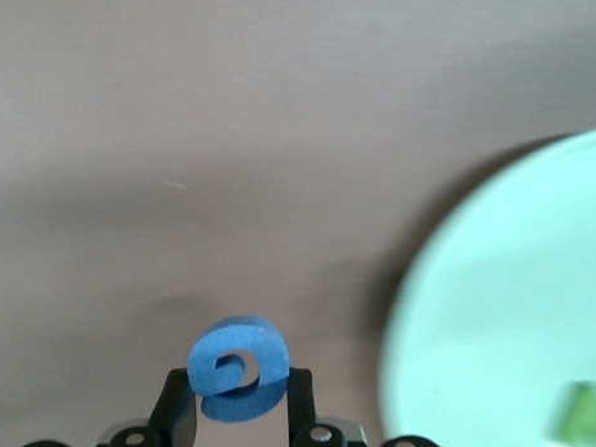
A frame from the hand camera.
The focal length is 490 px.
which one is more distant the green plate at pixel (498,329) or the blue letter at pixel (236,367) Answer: The more distant is the green plate.
